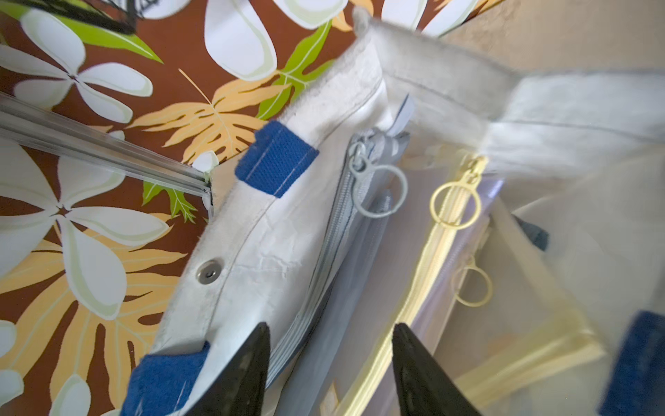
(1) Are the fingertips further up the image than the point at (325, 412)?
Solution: Yes.
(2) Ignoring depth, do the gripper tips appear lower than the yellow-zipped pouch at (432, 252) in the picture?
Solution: Yes.
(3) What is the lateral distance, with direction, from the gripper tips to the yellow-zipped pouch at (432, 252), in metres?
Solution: From here, 0.056 m to the right.
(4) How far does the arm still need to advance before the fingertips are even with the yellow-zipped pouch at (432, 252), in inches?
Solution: Roughly 1.7 in.
